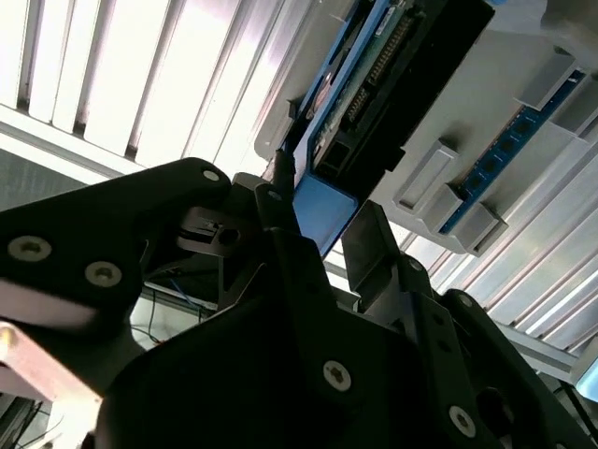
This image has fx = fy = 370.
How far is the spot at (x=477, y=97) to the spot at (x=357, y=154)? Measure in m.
0.180 m.

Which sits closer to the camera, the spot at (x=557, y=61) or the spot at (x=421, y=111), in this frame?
The spot at (x=421, y=111).

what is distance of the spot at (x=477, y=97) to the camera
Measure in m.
0.255 m.

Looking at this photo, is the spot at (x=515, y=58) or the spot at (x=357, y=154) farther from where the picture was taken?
The spot at (x=515, y=58).

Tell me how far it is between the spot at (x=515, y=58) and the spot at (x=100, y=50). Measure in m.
0.278 m.

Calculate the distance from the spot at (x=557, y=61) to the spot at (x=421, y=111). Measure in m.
0.186 m.

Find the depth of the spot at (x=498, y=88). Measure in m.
0.252 m.

